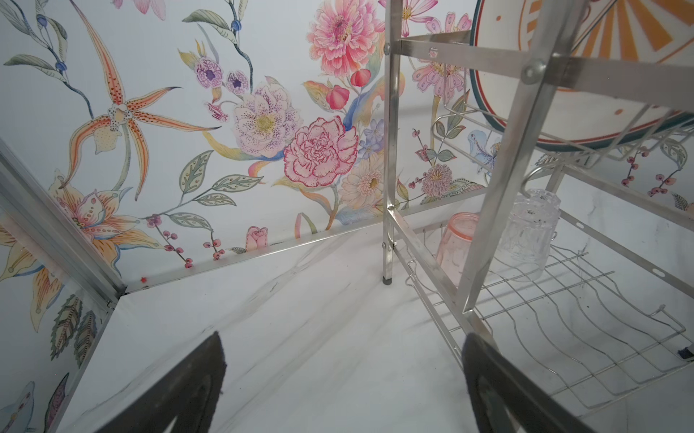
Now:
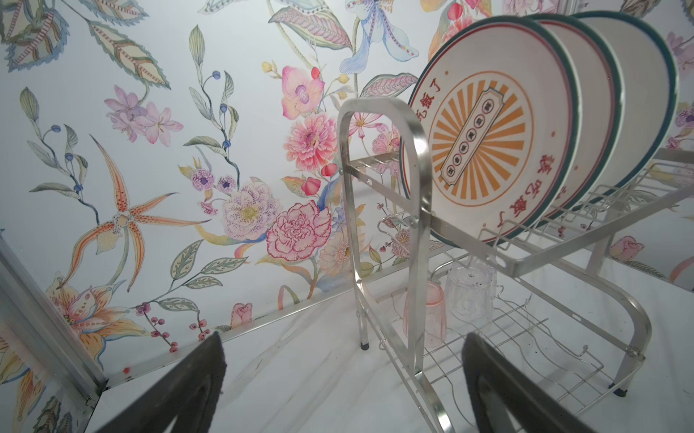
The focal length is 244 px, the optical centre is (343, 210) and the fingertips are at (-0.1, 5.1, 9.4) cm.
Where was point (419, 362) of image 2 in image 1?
[473, 295]
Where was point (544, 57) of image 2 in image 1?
out of view
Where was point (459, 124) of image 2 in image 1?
out of view
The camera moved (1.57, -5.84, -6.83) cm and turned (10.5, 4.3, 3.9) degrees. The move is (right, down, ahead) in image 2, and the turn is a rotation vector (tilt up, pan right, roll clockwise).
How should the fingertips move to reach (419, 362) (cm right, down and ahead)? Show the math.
Match in image 1: (473, 295)
Lens distortion: small
Corrected for the turn = (473, 295) rotated by (-10.5, -4.3, -3.9) degrees = (467, 335)
Disparity in x = 467 − 419 = 48 px
Pixels from centre = 467 − 343 = 124 px
Depth = (focal length × move right − pixels from centre × move ahead) ÷ disparity = (244 × 1.57 − 124 × (-6.83)) ÷ 48 = (383.08 − (-846.92)) ÷ 48 = 1230 ÷ 48 = 25.6 cm
Right of the camera ≈ 8.0 cm
Down from the camera ≈ 15.0 cm
Offset = (right, down, depth) − fingertips = (8.0, 15.0, 25.6) − (-0.1, 5.1, 9.4) = (8.1, 9.9, 16.2) cm
Would closing now pinch that exact spot? no
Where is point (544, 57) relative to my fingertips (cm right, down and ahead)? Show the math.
Match in image 1: out of view, so can't triangulate
Depth by eye ≈ 17.7 cm
Right of the camera ≈ 14.6 cm
Down from the camera ≈ -10.4 cm
Offset = (right, down, depth) − fingertips = (14.6, -10.4, 17.7) − (-0.1, 5.1, 9.4) = (14.7, -15.5, 8.3) cm
Would closing now pinch that exact spot? no
